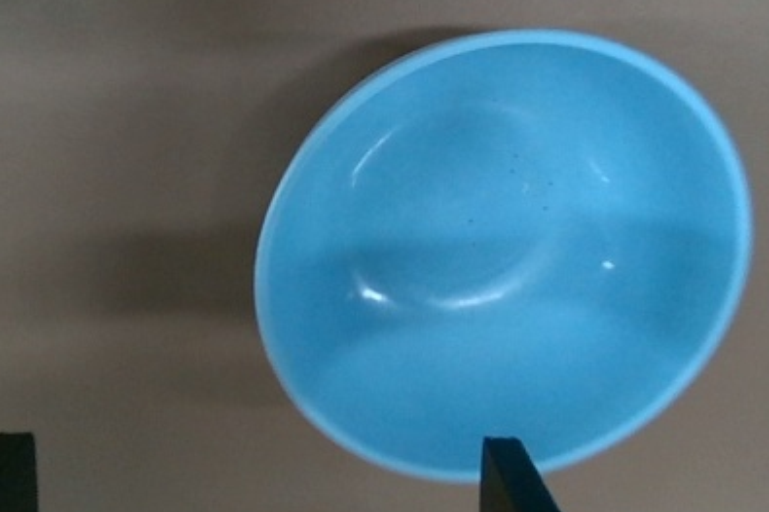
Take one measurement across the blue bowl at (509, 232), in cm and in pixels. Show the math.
Real span ≈ 13.2 cm
Edges: (255, 286), (749, 221)
Span in the image = √((749 - 255)² + (286 - 221)²) = 498 px
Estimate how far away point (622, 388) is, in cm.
22.8
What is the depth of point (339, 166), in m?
0.215
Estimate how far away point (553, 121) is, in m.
0.219
